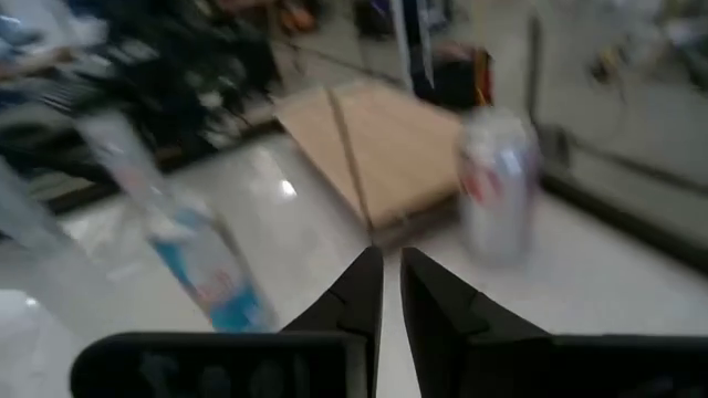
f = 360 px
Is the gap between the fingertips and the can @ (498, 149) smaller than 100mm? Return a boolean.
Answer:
False
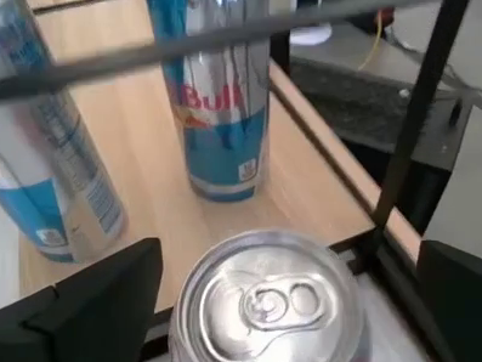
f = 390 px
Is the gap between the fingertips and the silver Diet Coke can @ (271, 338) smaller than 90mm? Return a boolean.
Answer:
True
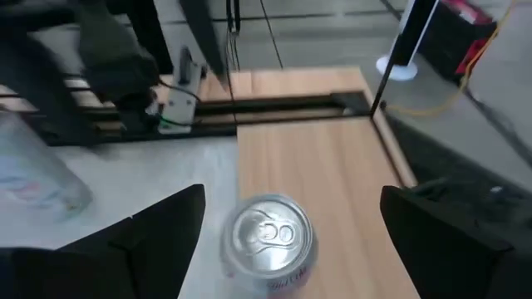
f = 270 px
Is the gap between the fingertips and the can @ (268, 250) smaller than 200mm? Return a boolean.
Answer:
True
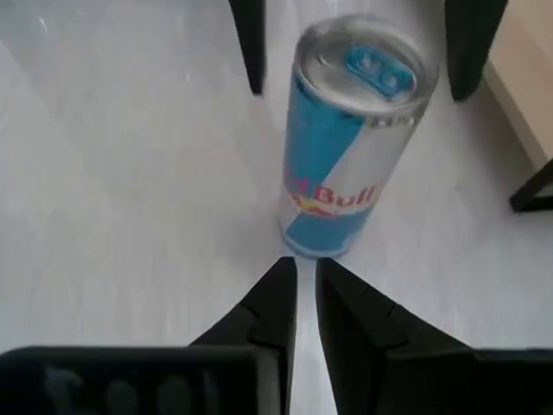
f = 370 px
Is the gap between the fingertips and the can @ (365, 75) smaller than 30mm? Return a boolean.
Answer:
False
